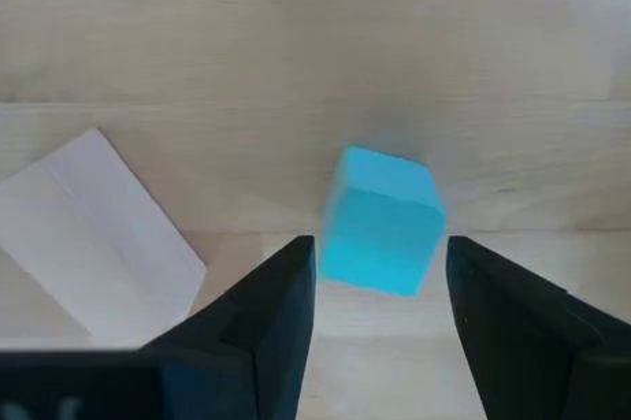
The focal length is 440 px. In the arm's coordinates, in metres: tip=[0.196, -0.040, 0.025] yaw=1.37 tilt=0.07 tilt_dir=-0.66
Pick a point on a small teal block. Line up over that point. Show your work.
Small teal block: pixel (379, 222)
Where the gripper would land: (389, 246)
Gap right in the image ≈ -0.002 m
Gap up in the image ≈ 0.007 m
Image right, in the arm's axes = (cos(yaw), sin(yaw)) = (cos(1.37), sin(1.37)) = (0.199, 0.980)
Image up, in the arm's axes = (-sin(yaw), cos(yaw)) = (-0.980, 0.199)
Move = gap right × image right + gap up × image up = -0.002 × (0.199, 0.980) + 0.007 × (-0.980, 0.199) = (-0.007, -0.001) m
Goal = tip + move = (0.196, -0.040) + (-0.007, -0.001) = (0.189, -0.041) m
Length of the move = √((-0.007)² + (-0.001)²) = 0.007 m
Lined up to begin with (within 0.02 m)? 0.007 < 0.02, so yes
